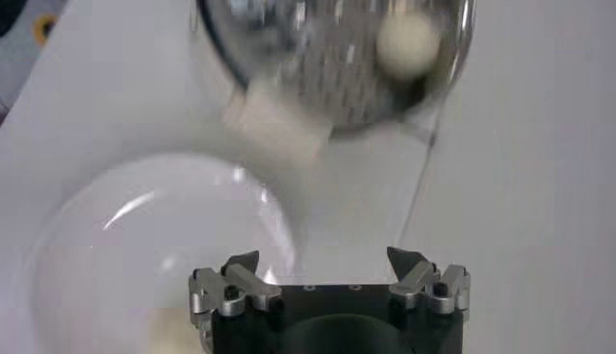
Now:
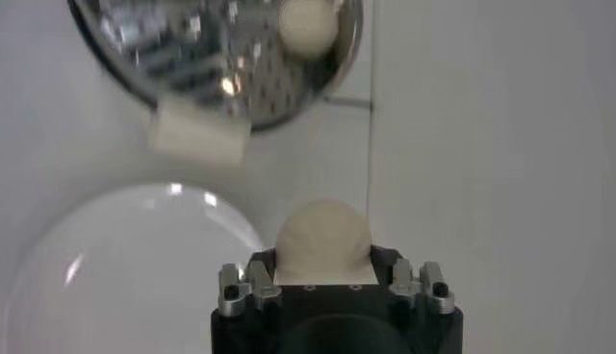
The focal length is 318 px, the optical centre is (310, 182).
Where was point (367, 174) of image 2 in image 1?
[410, 206]
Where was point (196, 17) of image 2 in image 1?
[302, 4]
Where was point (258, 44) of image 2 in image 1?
[353, 47]
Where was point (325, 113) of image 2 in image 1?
[387, 134]
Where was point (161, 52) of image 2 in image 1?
[262, 32]
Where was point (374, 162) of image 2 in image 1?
[422, 195]
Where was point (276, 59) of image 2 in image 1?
[366, 68]
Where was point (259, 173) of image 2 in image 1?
[308, 175]
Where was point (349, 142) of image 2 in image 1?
[402, 169]
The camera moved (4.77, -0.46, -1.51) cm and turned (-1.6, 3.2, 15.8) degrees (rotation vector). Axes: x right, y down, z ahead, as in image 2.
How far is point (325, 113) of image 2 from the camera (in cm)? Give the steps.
Match in image 1: (387, 134)
Lens distortion: small
With the camera's turn undone = (387, 134) rotated by (1.6, -3.2, -15.8) degrees = (352, 109)
Disparity in x = 352 - 325 = 27 px
Pixels from centre = 352 - 310 = 42 px
Depth = (focal length · move right - pixels from centre · move ahead) / disparity = (318 · 4.77 - 42 · (-1.51)) / 27 = (1516.86 - (-63.42)) / 27 = 1580.28 / 27 = 58.5 cm
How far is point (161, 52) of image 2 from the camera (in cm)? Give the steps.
Match in image 1: (262, 32)
Lens distortion: small
With the camera's turn undone = (262, 32) rotated by (1.6, -3.2, -15.8) degrees = (202, 41)
Disparity in x = 202 - 161 = 41 px
Pixels from centre = 202 - 310 = -108 px
Depth = (focal length · move right - pixels from centre · move ahead) / disparity = (318 · 4.77 - (-108) · (-1.51)) / 41 = (1516.86 - 163.08) / 41 = 1353.78 / 41 = 33.0 cm
